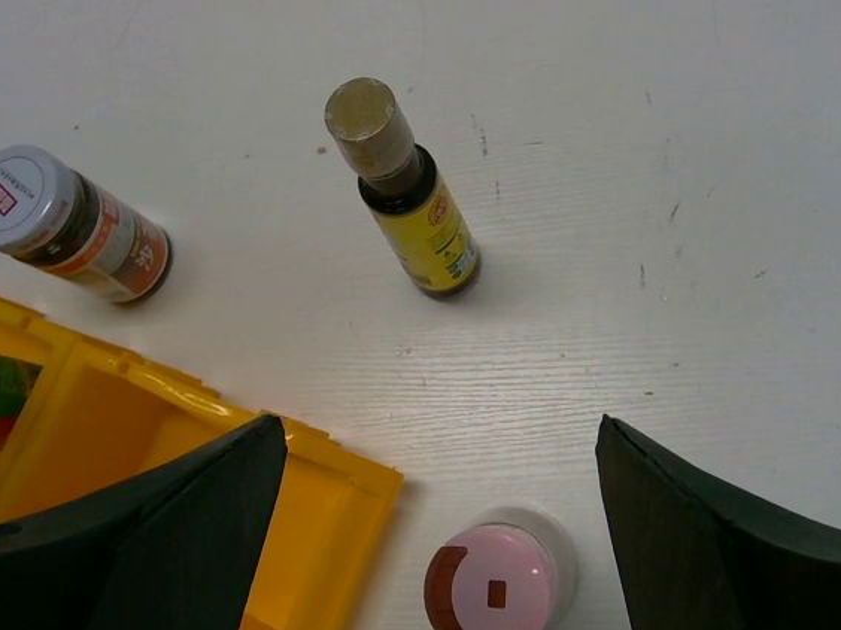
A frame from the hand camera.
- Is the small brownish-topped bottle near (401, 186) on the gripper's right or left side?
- Left
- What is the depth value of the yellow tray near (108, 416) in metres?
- 0.327 metres
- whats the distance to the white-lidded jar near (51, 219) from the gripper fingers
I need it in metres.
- 0.285 metres
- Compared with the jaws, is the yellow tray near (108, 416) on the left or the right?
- Left
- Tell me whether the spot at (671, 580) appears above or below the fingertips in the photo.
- Below
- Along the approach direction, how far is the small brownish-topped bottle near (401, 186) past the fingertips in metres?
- 0.133 metres
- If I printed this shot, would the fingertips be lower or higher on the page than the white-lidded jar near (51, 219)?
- Lower
